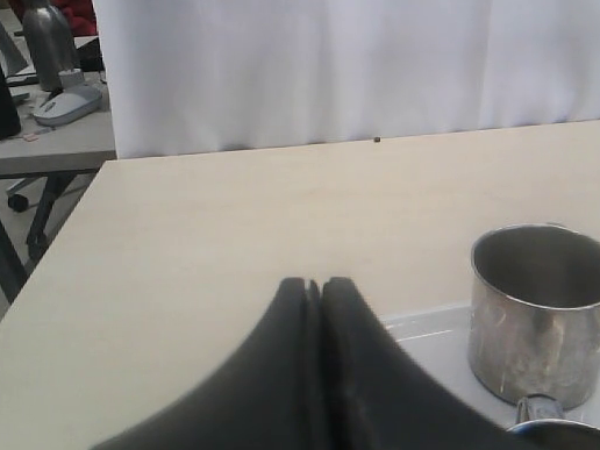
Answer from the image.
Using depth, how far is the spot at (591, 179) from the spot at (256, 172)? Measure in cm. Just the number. 34.7
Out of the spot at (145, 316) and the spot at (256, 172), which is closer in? spot at (145, 316)
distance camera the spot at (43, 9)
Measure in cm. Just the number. 107.2
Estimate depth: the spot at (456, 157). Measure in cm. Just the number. 62.5
